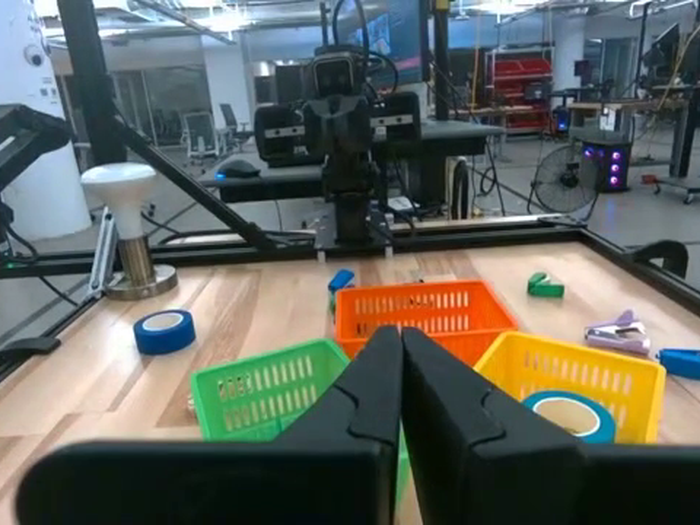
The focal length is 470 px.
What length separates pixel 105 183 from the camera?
60.6cm

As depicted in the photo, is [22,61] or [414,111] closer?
[414,111]

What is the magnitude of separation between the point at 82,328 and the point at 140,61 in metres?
4.043

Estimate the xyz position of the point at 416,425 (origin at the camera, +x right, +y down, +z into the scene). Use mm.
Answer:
(12, 29, 84)

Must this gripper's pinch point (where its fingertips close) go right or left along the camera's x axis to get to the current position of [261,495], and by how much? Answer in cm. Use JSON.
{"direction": "left", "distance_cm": 1.9}

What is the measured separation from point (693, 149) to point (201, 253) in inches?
196.32

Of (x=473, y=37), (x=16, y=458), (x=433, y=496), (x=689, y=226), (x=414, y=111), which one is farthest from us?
(x=473, y=37)

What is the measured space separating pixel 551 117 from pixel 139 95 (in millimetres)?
3538

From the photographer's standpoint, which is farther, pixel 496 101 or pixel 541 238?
pixel 496 101

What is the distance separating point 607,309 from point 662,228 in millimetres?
3037

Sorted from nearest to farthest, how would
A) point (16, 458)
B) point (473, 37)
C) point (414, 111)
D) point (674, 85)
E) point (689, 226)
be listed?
point (16, 458) < point (414, 111) < point (689, 226) < point (674, 85) < point (473, 37)

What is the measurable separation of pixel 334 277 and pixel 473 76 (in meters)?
3.729

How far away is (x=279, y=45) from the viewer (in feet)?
13.323

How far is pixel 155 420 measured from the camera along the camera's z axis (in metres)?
0.394

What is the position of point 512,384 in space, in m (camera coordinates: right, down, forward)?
(0.130, 0.097, 0.374)

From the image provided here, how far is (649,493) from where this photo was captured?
0.035m

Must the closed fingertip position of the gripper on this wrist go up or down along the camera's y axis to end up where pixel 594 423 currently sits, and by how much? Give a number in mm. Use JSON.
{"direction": "down", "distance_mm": 89}

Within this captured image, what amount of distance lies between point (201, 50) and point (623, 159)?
349.5cm

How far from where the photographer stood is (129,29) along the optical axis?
3851 mm

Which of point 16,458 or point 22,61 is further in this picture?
point 22,61

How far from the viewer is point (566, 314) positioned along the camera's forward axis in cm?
51.9

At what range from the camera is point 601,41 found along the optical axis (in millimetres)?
3900

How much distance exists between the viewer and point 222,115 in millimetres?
4072

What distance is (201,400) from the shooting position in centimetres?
32.9

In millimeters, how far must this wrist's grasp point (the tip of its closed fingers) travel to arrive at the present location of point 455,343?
288

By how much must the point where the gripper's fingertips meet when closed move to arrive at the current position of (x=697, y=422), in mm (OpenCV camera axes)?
(247, 100, 236)

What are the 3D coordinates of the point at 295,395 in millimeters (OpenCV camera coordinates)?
(-44, 108, 383)
